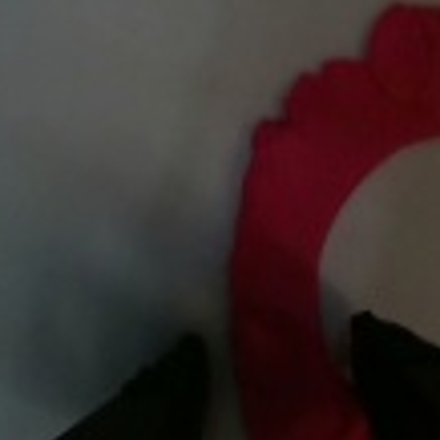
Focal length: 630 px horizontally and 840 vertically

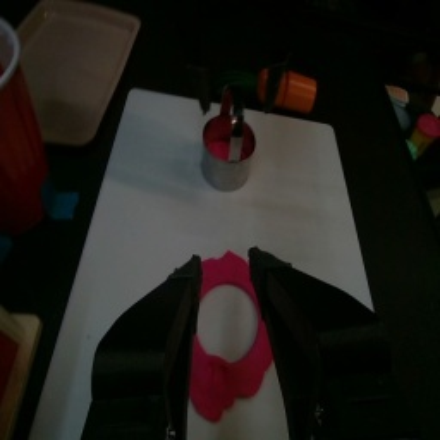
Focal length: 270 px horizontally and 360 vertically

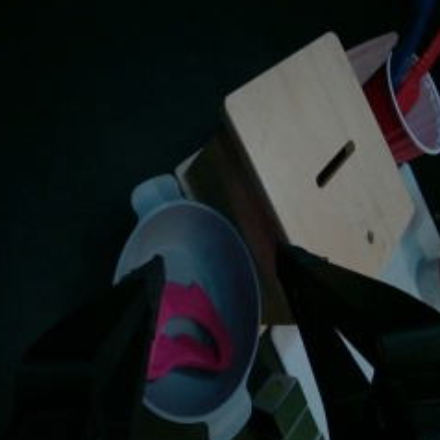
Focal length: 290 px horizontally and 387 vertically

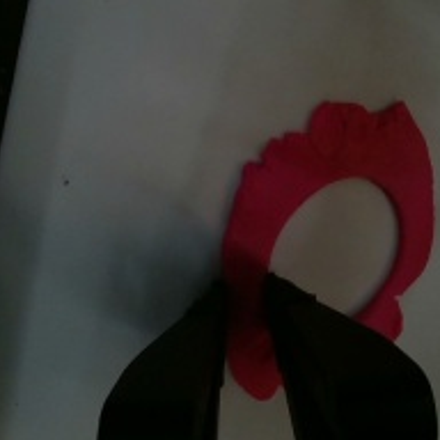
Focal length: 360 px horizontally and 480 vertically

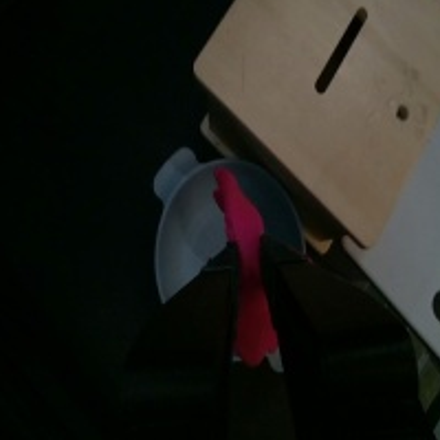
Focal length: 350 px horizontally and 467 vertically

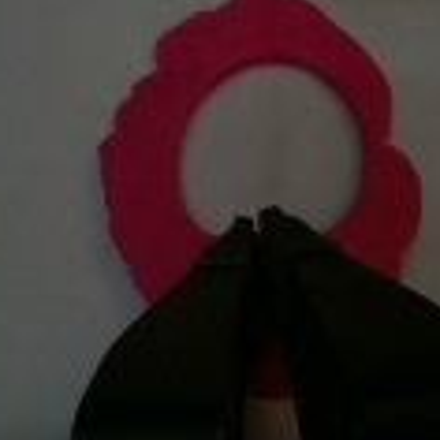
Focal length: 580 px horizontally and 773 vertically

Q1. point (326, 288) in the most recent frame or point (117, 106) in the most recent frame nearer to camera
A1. point (326, 288) in the most recent frame

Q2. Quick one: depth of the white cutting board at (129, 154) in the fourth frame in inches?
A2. 4.9

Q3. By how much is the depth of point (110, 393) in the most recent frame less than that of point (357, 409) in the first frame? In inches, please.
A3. 2.5

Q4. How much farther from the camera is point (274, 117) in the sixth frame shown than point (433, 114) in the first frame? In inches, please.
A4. 1.3

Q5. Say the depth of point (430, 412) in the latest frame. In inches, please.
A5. 2.9

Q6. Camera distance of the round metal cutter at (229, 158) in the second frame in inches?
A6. 10.4

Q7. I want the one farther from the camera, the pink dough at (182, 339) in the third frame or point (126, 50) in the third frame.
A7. point (126, 50) in the third frame

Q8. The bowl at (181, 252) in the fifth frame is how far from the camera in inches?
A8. 11.9

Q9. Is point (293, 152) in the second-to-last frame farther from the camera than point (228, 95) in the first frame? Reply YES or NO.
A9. YES

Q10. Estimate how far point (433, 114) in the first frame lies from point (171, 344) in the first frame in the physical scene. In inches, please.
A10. 2.6

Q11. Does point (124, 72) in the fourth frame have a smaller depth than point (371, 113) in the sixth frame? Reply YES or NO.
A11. YES

